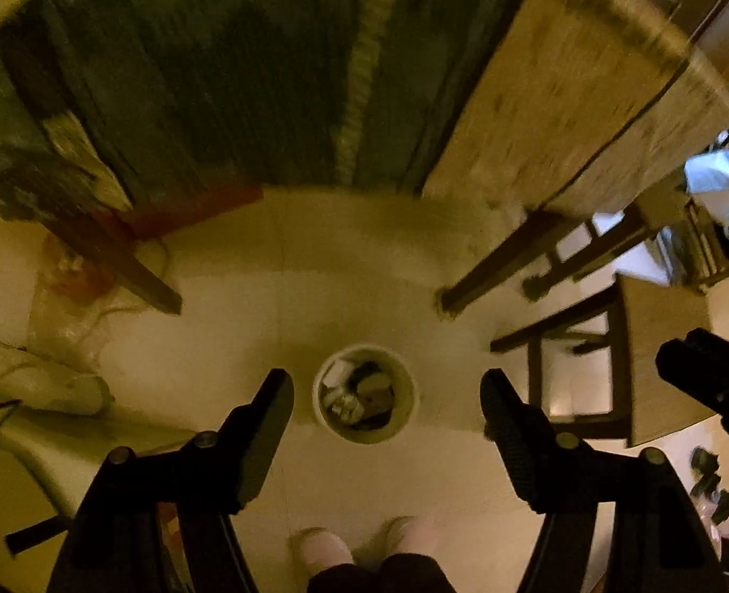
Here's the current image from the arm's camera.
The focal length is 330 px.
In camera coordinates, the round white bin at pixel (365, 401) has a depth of 58.2 cm.
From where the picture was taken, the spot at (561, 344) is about 78.4 cm away.
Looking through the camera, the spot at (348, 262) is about 73.4 cm away.
